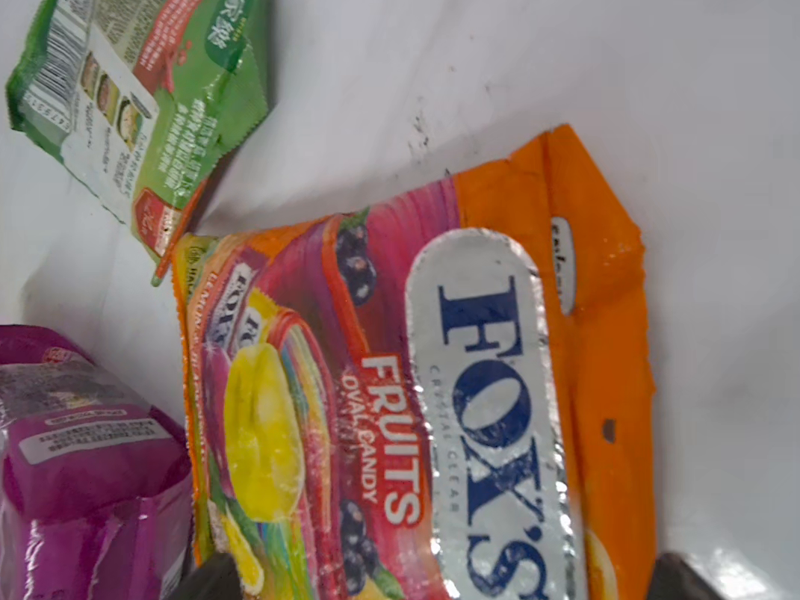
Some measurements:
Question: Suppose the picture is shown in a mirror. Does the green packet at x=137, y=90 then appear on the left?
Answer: no

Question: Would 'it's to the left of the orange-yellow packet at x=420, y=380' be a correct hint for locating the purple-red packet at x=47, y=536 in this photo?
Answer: yes

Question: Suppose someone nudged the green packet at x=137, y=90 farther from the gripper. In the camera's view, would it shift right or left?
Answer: left

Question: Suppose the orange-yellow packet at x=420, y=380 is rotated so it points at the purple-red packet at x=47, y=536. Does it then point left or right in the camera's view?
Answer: left

